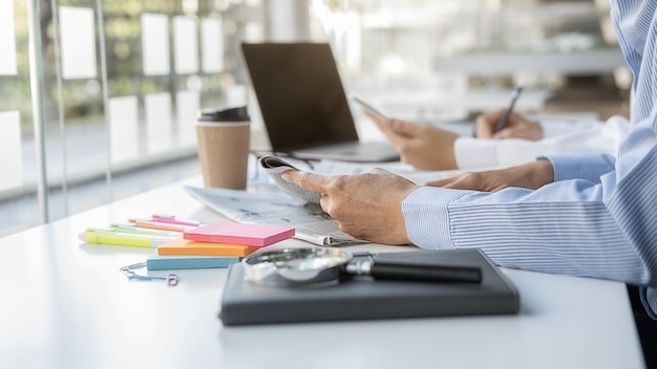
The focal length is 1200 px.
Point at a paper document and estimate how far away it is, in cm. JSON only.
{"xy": [298, 197], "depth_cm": 121.1}
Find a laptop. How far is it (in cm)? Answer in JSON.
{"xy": [306, 104], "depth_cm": 168.6}
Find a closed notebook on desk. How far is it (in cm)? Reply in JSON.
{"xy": [373, 296], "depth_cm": 92.8}
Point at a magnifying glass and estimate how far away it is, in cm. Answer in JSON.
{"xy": [342, 268], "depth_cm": 95.2}
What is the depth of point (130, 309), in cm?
96.4
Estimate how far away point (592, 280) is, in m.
1.016
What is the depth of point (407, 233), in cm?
109.1
